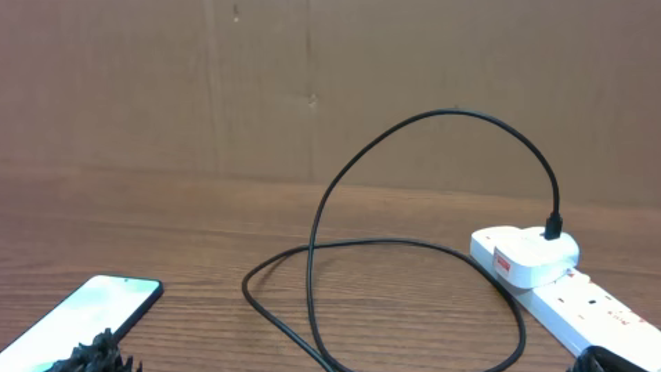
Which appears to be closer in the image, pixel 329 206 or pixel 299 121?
pixel 329 206

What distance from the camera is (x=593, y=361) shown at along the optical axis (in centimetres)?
8.5

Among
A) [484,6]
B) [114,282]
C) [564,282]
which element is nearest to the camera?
[564,282]

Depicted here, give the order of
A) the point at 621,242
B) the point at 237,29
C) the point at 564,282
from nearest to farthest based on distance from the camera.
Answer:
the point at 564,282 → the point at 621,242 → the point at 237,29

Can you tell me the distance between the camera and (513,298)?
0.394 m

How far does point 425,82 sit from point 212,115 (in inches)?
11.91

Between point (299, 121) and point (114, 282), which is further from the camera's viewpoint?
point (299, 121)

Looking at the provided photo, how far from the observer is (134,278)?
43.3 cm

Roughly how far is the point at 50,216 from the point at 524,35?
0.623 meters

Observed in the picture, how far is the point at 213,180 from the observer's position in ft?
2.230

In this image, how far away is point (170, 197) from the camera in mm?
626

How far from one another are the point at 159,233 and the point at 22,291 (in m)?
0.141

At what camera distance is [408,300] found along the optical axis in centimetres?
40.1

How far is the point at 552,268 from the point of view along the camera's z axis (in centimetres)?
36.3

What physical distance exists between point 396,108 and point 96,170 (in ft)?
1.576

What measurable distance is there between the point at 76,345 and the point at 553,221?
400mm

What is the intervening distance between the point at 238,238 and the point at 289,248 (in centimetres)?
6.5

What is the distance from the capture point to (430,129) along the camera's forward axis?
0.591 meters

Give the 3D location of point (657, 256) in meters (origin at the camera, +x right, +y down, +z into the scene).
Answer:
(0.348, 0.075, 0.449)

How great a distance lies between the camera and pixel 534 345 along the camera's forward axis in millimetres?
342

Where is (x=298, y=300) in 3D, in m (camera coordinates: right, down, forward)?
(-0.029, 0.105, 0.408)

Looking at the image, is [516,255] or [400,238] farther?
[400,238]

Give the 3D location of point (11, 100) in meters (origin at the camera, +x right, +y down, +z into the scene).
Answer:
(-0.488, -0.131, 0.724)
